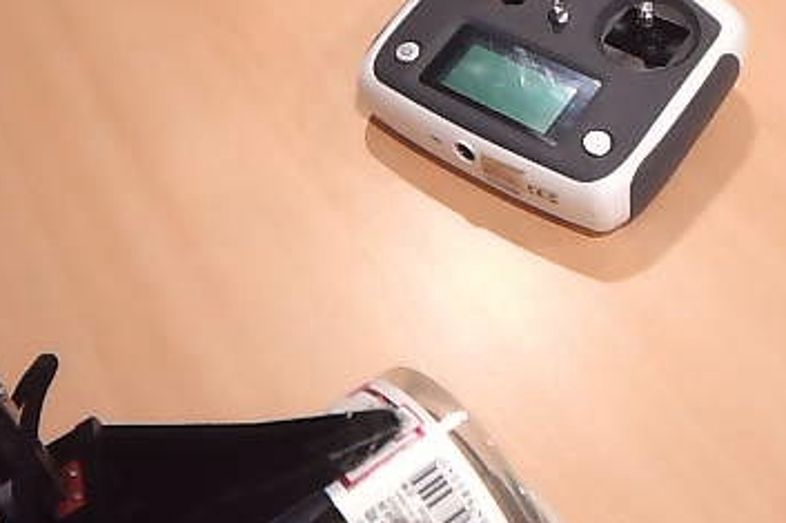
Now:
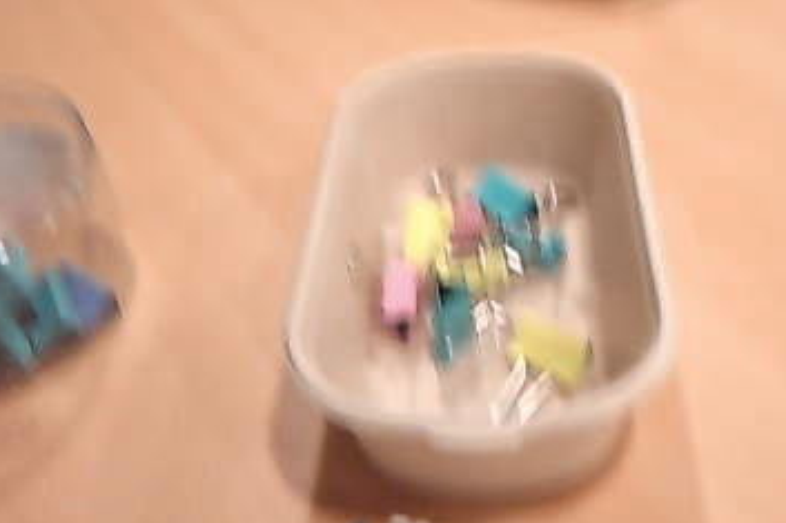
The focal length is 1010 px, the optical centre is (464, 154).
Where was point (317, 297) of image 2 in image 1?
out of view
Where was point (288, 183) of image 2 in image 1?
out of view
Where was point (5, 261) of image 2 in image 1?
out of view
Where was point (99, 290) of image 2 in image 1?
out of view
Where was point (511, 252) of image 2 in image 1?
out of view
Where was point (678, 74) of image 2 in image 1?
[654, 386]
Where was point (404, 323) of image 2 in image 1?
out of view
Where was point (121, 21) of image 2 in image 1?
[72, 233]
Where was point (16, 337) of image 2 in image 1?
out of view
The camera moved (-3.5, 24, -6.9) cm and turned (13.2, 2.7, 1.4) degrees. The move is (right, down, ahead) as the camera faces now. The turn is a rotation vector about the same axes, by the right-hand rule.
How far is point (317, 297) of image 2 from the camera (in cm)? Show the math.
Same point in image 1: out of view, so can't triangulate
Estimated depth ≈ 31.1 cm
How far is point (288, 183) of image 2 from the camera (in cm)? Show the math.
Same point in image 1: out of view, so can't triangulate
Estimated depth ≈ 43.4 cm
